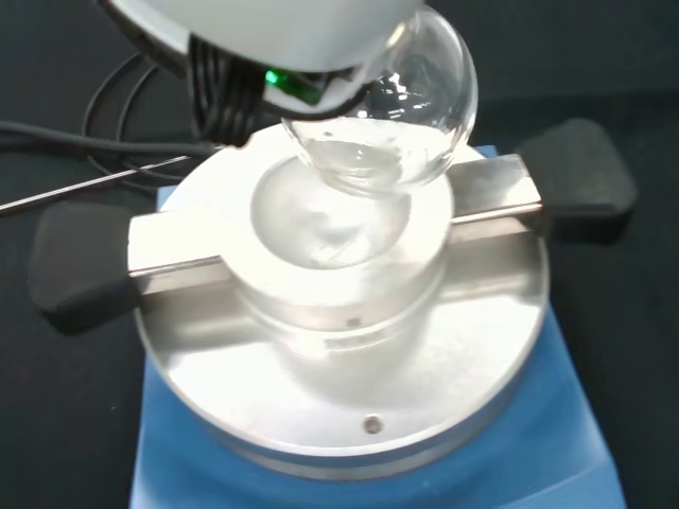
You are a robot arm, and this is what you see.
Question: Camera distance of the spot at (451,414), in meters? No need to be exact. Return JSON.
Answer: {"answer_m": 0.20}

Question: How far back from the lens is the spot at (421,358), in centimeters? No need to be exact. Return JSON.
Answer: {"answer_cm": 21}

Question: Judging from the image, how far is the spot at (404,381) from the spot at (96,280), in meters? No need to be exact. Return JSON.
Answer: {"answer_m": 0.10}

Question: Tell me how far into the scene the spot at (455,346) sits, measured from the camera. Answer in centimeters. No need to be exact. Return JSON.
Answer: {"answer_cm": 21}

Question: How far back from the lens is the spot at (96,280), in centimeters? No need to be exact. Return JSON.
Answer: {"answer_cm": 20}

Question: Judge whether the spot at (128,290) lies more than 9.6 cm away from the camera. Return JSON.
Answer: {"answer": true}

